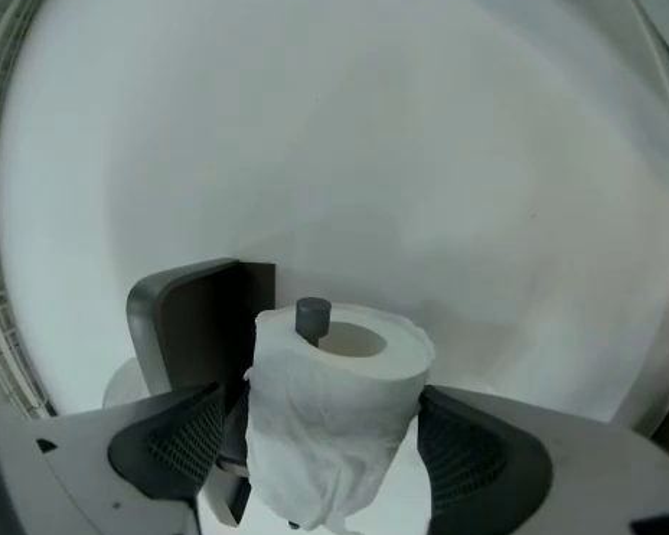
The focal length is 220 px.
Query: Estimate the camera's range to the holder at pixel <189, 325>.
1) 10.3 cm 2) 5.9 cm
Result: 1) 10.3 cm
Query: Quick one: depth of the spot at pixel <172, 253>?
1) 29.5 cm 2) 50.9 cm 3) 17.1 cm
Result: 3) 17.1 cm
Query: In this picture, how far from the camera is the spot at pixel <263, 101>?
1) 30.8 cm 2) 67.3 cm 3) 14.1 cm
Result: 3) 14.1 cm
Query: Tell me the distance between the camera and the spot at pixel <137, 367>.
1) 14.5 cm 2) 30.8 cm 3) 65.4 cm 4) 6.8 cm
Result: 1) 14.5 cm
